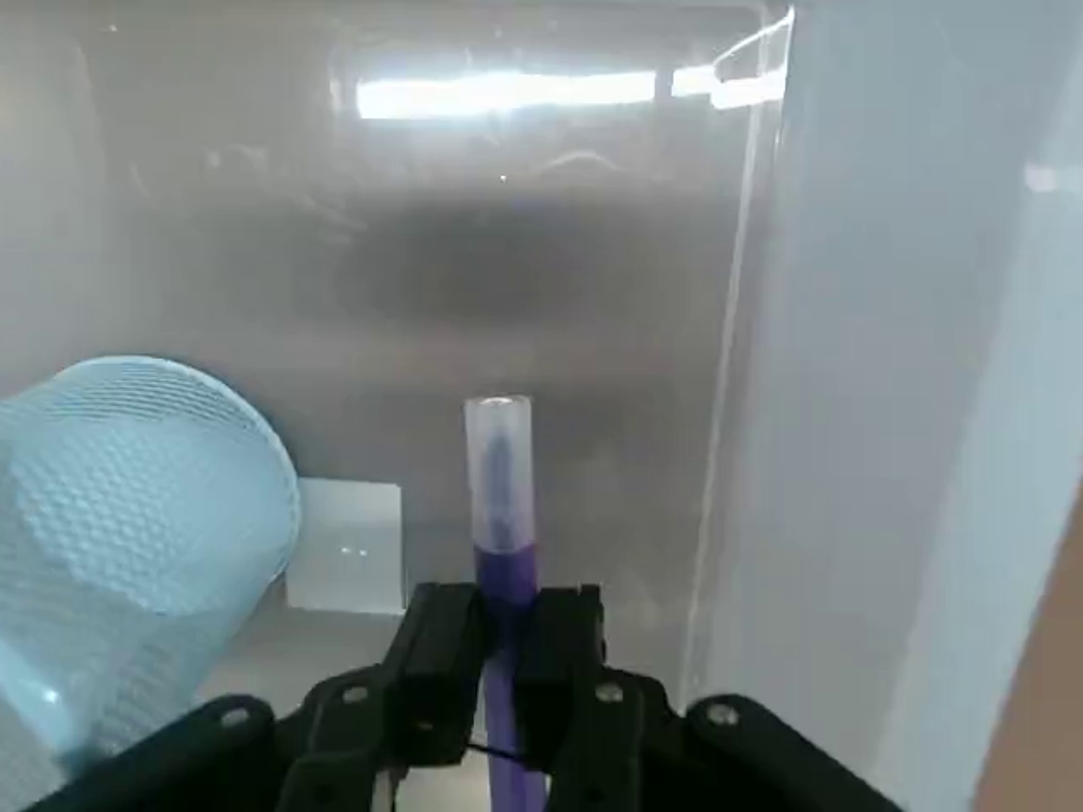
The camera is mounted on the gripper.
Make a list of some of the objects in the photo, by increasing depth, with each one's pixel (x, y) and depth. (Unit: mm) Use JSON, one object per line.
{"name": "light blue mesh cup", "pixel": [148, 510], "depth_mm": 136}
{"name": "white plastic square", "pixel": [347, 557], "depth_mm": 199}

